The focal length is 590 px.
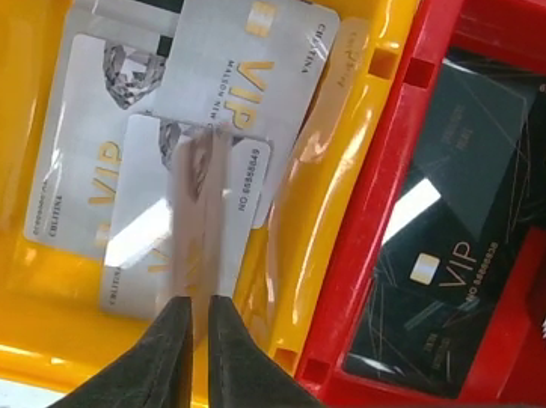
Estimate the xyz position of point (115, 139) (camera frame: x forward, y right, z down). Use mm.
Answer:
(221, -60, -24)

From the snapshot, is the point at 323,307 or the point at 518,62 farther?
the point at 518,62

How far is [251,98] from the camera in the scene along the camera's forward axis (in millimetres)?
220

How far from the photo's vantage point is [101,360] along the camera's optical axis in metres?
0.21

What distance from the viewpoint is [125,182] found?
0.737 ft

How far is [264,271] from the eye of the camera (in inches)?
8.42

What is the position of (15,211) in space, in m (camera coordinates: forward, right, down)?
(0.224, -0.101, 0.003)

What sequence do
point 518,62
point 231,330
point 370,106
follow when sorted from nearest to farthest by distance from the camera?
point 231,330, point 370,106, point 518,62

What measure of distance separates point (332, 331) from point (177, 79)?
0.354 feet

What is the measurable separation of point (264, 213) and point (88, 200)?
0.07 m

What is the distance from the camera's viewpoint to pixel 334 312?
0.17 meters

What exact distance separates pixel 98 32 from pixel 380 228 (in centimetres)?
12.3

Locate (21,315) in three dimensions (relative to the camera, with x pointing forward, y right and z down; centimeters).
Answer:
(22.0, -9.7, 4.3)

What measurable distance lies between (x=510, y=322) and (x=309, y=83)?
0.428 ft

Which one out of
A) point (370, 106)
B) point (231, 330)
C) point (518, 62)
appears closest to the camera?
point (231, 330)

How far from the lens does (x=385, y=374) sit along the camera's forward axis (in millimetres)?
252

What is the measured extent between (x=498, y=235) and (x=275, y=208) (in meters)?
0.09

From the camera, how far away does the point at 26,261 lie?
235mm

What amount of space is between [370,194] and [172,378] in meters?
0.09

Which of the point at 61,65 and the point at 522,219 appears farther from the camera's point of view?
the point at 522,219

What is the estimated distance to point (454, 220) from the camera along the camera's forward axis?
0.23m

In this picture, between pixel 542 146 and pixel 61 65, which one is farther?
pixel 542 146

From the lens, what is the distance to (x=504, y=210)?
0.771 ft
